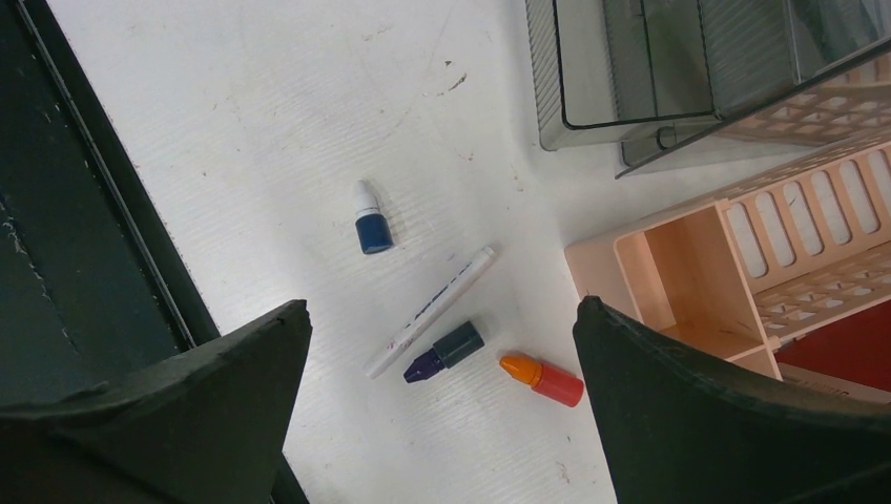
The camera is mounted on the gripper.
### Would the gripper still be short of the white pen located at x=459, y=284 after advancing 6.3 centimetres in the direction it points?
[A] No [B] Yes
B

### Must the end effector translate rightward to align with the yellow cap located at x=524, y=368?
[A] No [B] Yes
B

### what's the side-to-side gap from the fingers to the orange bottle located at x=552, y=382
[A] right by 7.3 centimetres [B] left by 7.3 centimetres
A

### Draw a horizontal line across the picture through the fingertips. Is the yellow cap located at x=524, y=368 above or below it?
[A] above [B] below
B

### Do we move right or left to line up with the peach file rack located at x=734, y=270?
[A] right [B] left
A

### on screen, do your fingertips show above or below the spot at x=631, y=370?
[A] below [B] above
B

